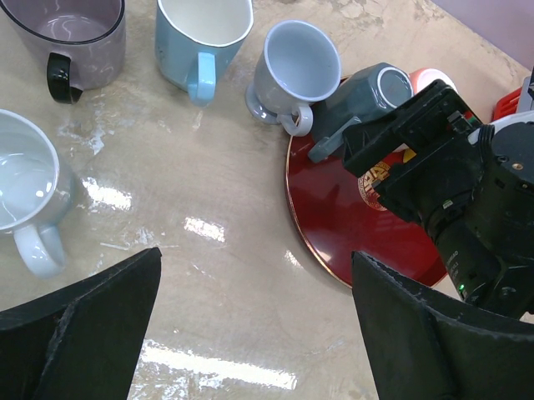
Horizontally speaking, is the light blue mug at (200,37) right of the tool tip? No.
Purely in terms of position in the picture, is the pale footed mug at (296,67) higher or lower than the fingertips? In the picture, the pale footed mug at (296,67) appears higher than the fingertips.
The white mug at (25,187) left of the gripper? Yes.
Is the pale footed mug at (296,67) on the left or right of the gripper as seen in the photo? Right.
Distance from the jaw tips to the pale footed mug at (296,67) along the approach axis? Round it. 27 centimetres or so.
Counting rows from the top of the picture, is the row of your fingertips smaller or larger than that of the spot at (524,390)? The row number is smaller for the fingertips.
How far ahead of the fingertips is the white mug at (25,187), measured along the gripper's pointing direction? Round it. Around 13 centimetres to go.
